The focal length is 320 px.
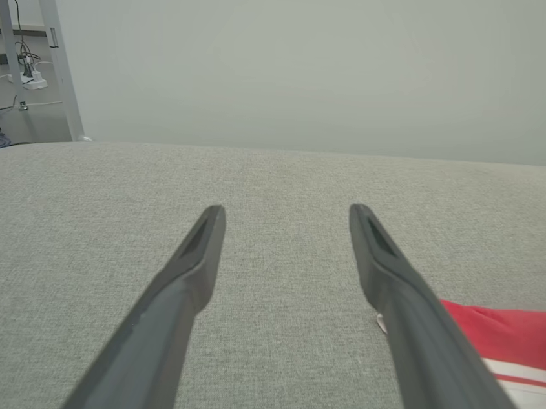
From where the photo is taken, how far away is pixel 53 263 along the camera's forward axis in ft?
0.79

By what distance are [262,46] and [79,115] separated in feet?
1.33

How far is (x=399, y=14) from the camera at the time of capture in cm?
54.3

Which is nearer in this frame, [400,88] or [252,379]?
[252,379]

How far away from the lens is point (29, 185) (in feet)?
1.06

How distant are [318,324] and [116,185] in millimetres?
247

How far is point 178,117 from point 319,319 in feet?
1.81

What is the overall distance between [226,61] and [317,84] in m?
0.18

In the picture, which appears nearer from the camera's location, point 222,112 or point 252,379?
point 252,379

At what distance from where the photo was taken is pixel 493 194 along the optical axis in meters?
0.39

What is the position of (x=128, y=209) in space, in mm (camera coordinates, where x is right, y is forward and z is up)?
(-137, 298, -4)

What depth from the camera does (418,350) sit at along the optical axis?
0.208 ft

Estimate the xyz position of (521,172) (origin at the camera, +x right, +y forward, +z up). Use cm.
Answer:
(38.7, 48.1, 5.0)

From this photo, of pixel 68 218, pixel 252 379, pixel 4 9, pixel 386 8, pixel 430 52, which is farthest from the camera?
pixel 4 9

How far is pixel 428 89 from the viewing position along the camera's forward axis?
63.0 cm

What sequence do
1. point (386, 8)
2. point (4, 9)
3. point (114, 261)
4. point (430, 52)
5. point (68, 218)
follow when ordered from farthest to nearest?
point (4, 9)
point (430, 52)
point (386, 8)
point (68, 218)
point (114, 261)

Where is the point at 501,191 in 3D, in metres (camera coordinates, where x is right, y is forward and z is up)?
(0.297, 0.403, 0.017)

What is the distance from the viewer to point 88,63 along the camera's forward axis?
1.904ft

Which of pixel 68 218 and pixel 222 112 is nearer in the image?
pixel 68 218

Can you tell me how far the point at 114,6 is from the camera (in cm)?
52.2

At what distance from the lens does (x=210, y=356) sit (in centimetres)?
19.8

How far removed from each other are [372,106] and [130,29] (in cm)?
48.5

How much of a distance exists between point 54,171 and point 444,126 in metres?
0.72
